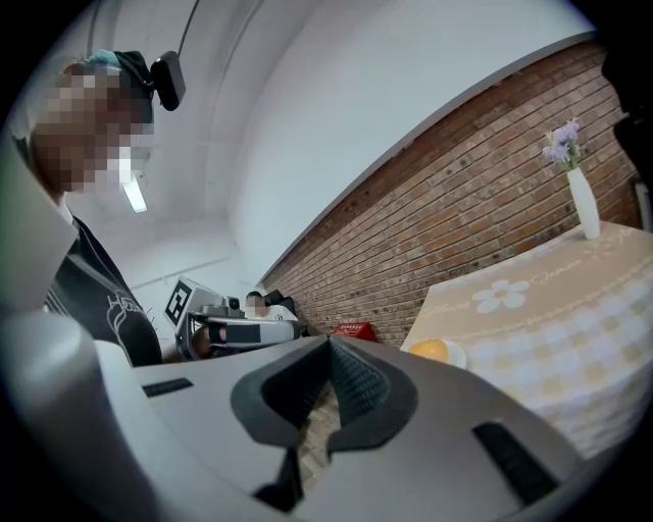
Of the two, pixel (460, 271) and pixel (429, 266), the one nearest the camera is pixel (460, 271).
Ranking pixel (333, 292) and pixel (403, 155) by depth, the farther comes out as pixel (333, 292).
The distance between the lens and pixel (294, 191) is 1193 millimetres.
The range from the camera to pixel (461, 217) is 603 millimetres.
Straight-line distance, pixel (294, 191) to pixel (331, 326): 1405 millimetres.
